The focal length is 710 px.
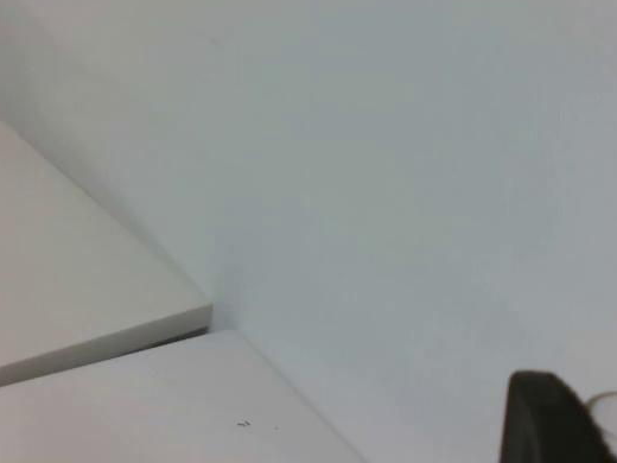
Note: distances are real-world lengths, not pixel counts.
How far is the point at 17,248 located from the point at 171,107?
0.716 feet

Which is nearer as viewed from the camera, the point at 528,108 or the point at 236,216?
the point at 528,108

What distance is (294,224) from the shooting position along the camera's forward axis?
593 mm

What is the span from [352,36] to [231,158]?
0.184 m

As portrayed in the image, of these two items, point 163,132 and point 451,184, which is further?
point 163,132

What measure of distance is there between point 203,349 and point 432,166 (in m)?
0.296

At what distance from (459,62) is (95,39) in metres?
0.454

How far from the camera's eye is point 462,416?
1.665 ft

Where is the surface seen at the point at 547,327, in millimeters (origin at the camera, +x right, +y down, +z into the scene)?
(146, 58, 441)

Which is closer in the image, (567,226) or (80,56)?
(567,226)

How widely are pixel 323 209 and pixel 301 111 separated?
79 mm

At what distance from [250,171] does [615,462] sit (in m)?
0.548

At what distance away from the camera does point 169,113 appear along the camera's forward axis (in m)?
0.694

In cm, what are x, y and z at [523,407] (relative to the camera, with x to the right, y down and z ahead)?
(3.2, 2.6, 10.6)

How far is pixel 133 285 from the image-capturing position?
2.346 ft

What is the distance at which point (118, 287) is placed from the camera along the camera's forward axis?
70.6 cm

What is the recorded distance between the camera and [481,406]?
492 mm

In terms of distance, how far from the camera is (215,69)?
623mm

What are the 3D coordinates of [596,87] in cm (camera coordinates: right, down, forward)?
(15.5, -7.8, 38.7)

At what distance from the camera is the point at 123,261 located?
0.747m

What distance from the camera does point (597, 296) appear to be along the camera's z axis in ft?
1.357
